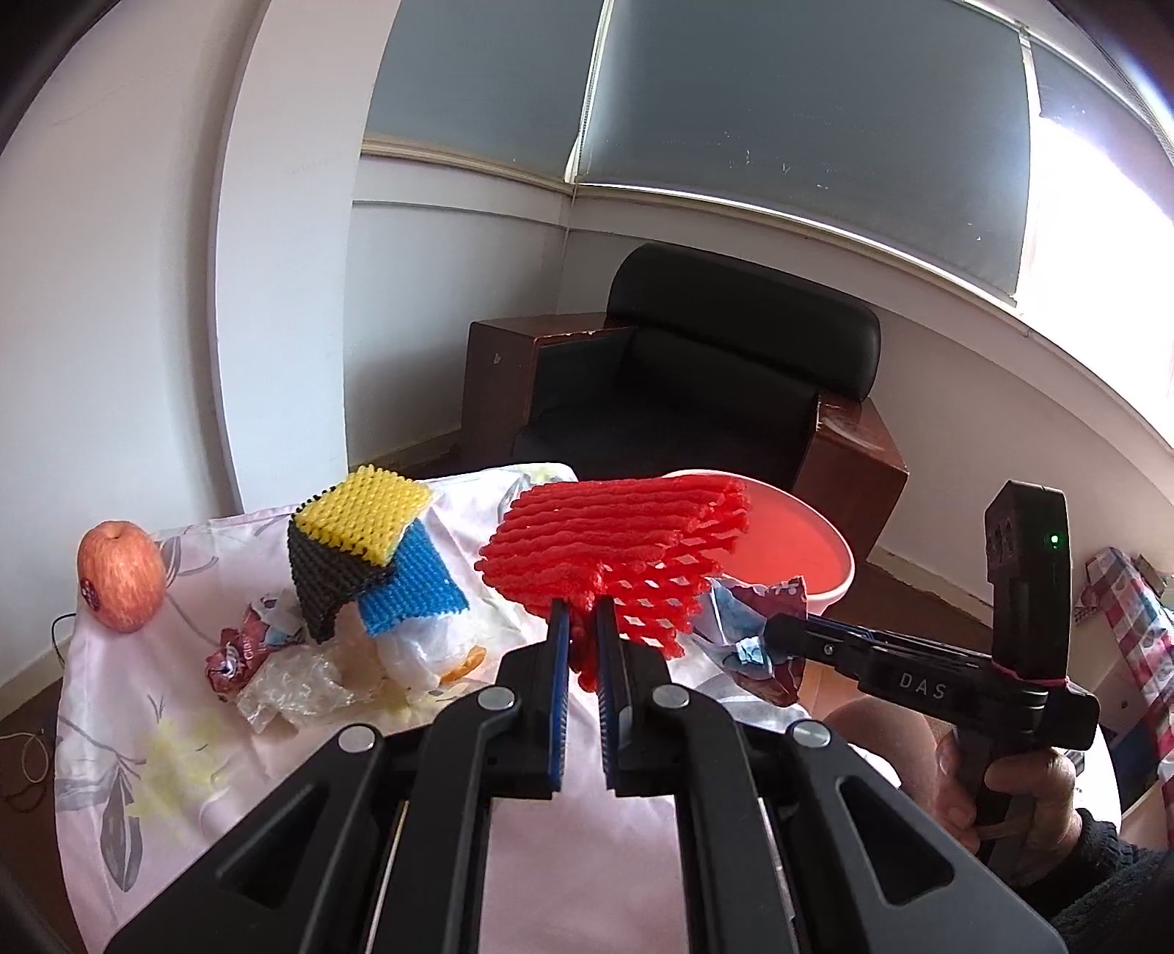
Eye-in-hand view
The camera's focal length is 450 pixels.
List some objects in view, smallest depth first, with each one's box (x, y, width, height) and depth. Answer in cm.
- crumpled red wrapper: [205, 607, 68, 92]; 19.3 cm
- clear plastic bag: [236, 635, 148, 97]; 19.8 cm
- clear plastic bag: [373, 611, 105, 93]; 22.1 cm
- red plastic basin: [721, 474, 134, 141]; 49.5 cm
- black leather armchair: [461, 244, 447, 315]; 116.1 cm

